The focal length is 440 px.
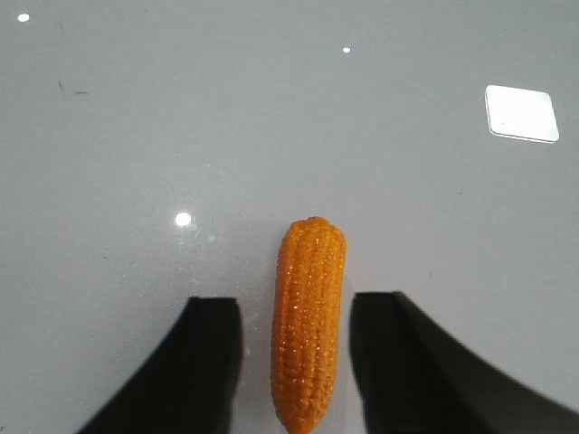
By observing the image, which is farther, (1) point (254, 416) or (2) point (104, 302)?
(2) point (104, 302)

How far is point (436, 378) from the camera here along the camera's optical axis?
3.33 inches

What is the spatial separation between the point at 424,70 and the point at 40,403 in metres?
0.432

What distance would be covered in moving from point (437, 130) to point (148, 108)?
0.873ft

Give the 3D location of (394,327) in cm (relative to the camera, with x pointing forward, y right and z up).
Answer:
(10.1, 2.4, -2.7)

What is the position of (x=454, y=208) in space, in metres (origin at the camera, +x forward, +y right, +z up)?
(0.368, 0.138, -0.001)

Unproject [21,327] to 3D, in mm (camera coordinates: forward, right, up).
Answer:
(293, -173, -79)

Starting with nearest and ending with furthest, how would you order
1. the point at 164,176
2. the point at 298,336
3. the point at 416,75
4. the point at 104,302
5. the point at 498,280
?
the point at 298,336
the point at 104,302
the point at 498,280
the point at 164,176
the point at 416,75

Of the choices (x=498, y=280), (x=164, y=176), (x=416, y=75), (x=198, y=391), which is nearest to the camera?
(x=198, y=391)

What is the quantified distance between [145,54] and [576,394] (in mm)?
456

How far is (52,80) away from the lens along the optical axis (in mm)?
419

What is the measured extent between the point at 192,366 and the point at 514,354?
28.8 cm

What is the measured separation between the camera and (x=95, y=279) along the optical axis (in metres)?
0.314

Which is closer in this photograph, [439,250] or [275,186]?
[439,250]

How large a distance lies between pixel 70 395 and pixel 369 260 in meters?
0.217

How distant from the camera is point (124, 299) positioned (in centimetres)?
30.8

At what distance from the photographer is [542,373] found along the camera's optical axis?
0.299 metres

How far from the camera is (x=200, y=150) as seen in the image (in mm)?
385

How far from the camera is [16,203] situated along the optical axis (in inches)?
13.52

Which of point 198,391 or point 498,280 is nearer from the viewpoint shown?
point 198,391

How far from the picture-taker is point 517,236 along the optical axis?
357 millimetres

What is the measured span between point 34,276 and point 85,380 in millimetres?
85

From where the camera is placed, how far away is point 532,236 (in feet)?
1.174
